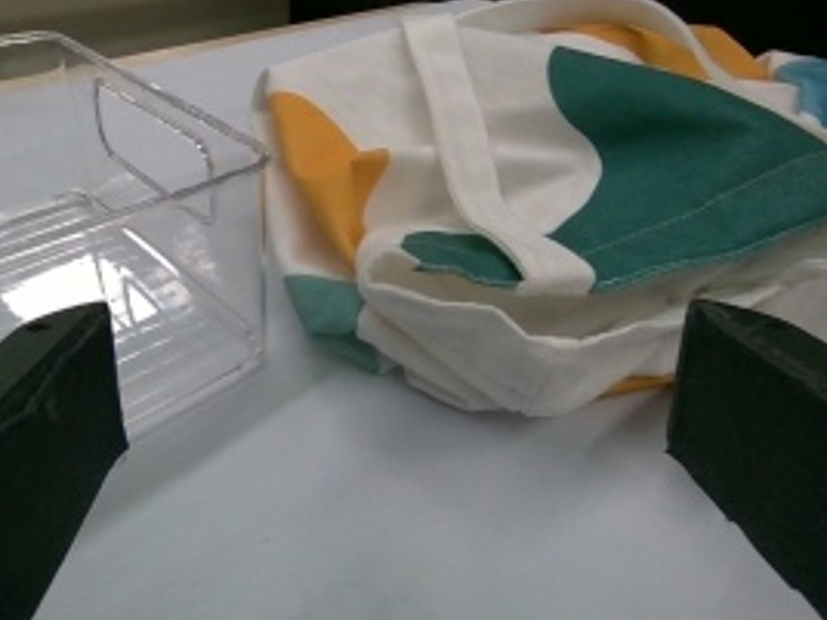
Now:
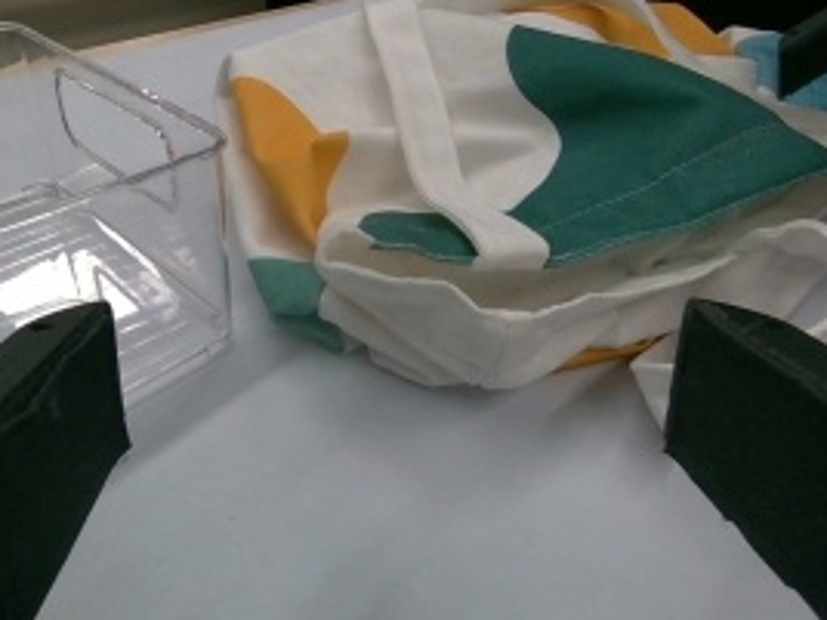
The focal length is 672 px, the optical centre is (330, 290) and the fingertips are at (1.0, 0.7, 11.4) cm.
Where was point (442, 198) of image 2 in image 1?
[483, 220]
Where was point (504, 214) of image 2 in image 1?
[545, 237]
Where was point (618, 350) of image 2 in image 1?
[660, 378]
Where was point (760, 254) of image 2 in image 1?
[808, 285]
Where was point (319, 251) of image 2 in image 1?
[362, 271]
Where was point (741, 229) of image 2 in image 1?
[789, 259]
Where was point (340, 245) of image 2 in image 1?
[384, 266]
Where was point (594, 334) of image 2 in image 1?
[637, 362]
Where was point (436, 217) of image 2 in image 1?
[477, 239]
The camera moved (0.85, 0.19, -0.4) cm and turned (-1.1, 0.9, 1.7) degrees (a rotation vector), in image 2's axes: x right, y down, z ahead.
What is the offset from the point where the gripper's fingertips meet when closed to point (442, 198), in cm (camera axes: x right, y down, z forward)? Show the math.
In image 1: (483, 220)
Lens distortion: small
Without the rotation = (483, 220) rotated by (1.1, -0.9, -1.7) degrees = (470, 203)
Shift in x = 470 - 442 = 28 px
Pixels from centre = 470 - 330 = 140 px
Depth = (focal length × move right - pixels from centre × move ahead) / shift = (672 × 0.85 - 140 × (-0.4)) / 28 = (571.2 - (-56)) / 28 = 627.2 / 28 = 22.4 cm
Right of the camera = (x - centre x) × depth / focal length = (442 - 330) × 22.4 / 672 = 3.7 cm
Down from the camera = (y - centre y) × depth / focal length = (198 - 290) × 22.4 / 672 = -3.1 cm
Offset = (right, down, depth) - fingertips = (3.7, -3.1, 22.4) - (1.0, 0.7, 11.4) = (2.7, -3.8, 11.0) cm
Is that point where the fingertips would close? no
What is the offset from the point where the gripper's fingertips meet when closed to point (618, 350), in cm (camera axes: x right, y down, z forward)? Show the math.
In image 1: (660, 378)
Lens distortion: small
Without the rotation = (660, 378) rotated by (1.1, -0.9, -1.7) degrees = (649, 355)
Shift in x = 649 - 618 = 31 px
Pixels from centre = 649 - 330 = 319 px
Depth = (focal length × move right - pixels from centre × move ahead) / shift = (672 × 0.85 - 319 × (-0.4)) / 31 = (571.2 - (-127.6)) / 31 = 698.8 / 31 = 22.5 cm
Right of the camera = (x - centre x) × depth / focal length = (618 - 330) × 22.5 / 672 = 9.6 cm
Down from the camera = (y - centre y) × depth / focal length = (350 - 290) × 22.5 / 672 = 2.0 cm
Offset = (right, down, depth) - fingertips = (9.6, 2.0, 22.5) - (1.0, 0.7, 11.4) = (8.6, 1.3, 11.1) cm
Is that point where the fingertips would close? no
